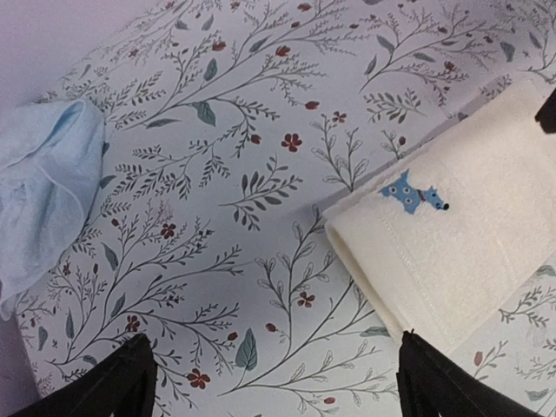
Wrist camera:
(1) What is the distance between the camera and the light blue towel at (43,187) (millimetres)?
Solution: 271
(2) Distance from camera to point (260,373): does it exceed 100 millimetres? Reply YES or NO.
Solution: YES.
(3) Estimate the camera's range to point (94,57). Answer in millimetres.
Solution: 341
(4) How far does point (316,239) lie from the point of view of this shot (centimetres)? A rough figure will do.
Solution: 21
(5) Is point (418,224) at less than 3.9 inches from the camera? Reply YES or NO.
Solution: NO.
